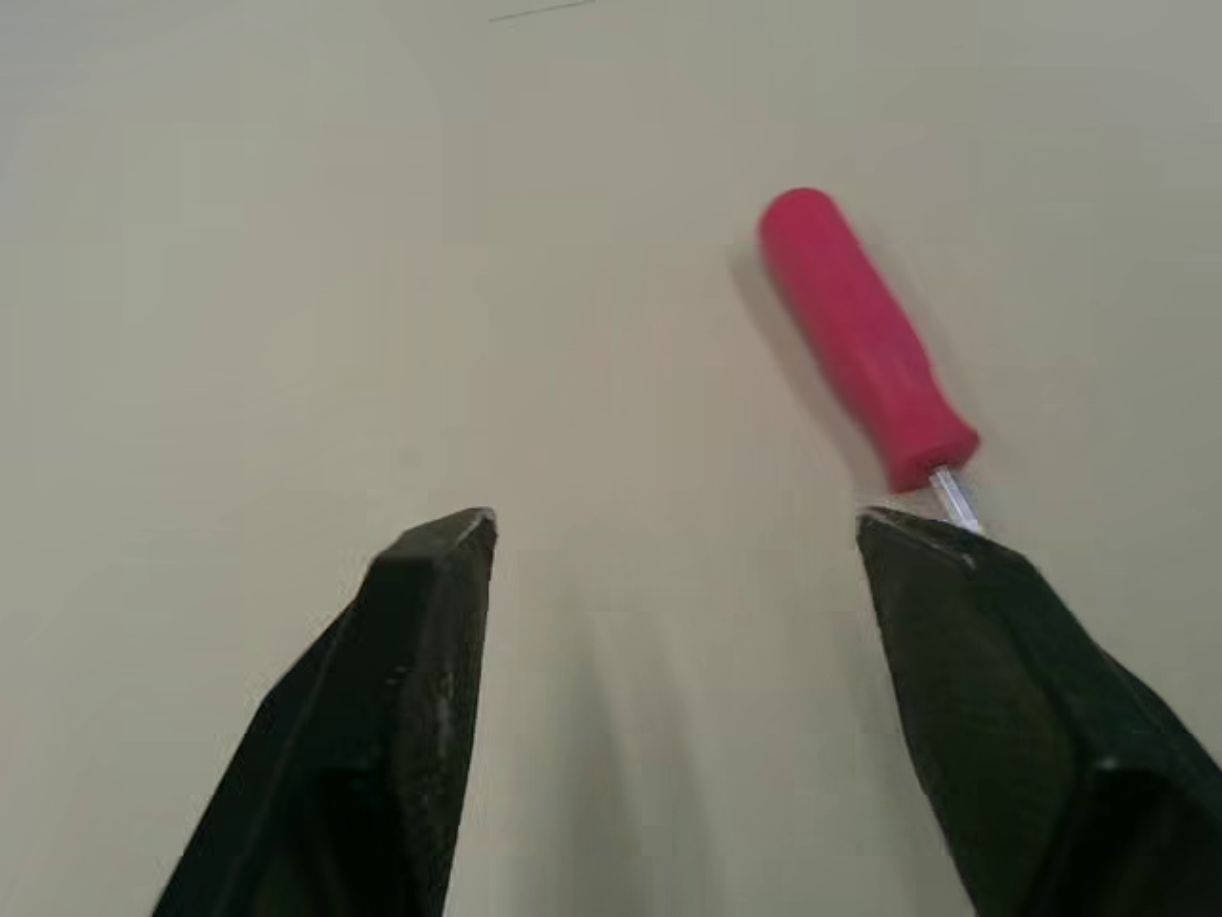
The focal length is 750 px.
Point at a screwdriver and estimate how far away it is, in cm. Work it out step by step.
Pixel: (860, 354)
Edges: (832, 390), (920, 338)
Span in pixels = sqrt((920 - 832)**2 + (390 - 338)**2) = 102 px
Actual span ~ 2.3 cm
Depth = focal length * actual span / span in pixels = 750 * 2.3 / 102 = 16.9 cm
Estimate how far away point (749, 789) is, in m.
0.13
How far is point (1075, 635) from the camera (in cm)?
6.5
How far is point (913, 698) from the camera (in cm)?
8.3
